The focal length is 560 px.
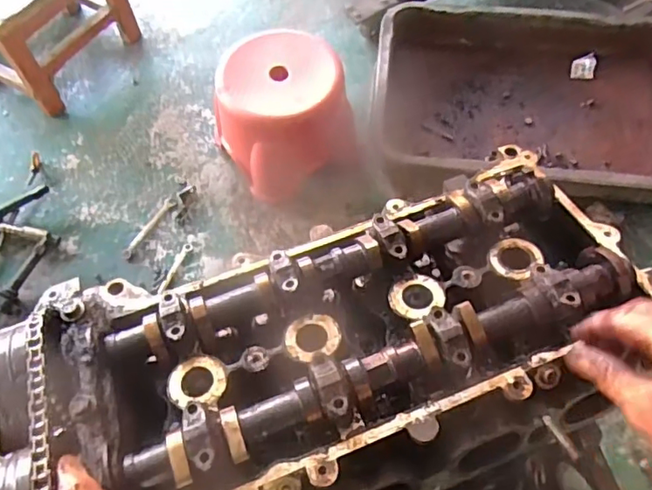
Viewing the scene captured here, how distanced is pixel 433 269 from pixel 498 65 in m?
0.82

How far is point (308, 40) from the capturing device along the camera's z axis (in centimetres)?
96.4

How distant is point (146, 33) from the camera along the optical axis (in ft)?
4.13

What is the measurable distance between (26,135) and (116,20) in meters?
0.32

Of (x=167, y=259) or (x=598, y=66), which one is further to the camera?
(x=598, y=66)

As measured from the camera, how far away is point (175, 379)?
398 mm

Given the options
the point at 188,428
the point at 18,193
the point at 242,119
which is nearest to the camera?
the point at 188,428

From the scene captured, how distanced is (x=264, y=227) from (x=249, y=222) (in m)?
0.03

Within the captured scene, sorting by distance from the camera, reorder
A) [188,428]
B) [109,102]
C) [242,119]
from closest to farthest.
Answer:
[188,428], [242,119], [109,102]

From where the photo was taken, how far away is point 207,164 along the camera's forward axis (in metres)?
1.10

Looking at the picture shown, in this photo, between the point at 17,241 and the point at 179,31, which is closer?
the point at 17,241

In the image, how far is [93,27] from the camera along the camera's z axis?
121.4 cm

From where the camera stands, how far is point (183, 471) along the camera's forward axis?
1.110ft

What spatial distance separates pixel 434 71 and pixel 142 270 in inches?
27.22

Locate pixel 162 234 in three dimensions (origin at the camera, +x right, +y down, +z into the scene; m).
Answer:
(-0.304, -0.020, 1.031)

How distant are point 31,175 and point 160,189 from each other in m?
0.25

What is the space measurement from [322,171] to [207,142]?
25.4 centimetres

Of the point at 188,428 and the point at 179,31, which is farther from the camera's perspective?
the point at 179,31

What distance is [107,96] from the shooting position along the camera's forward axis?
1.20m

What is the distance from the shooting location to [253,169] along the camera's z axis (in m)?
1.02

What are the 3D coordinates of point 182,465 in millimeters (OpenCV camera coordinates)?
(-88, 135, 339)

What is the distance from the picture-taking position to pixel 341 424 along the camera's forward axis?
14.39 inches

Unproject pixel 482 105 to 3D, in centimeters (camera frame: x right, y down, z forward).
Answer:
(32.4, -29.0, 115.4)
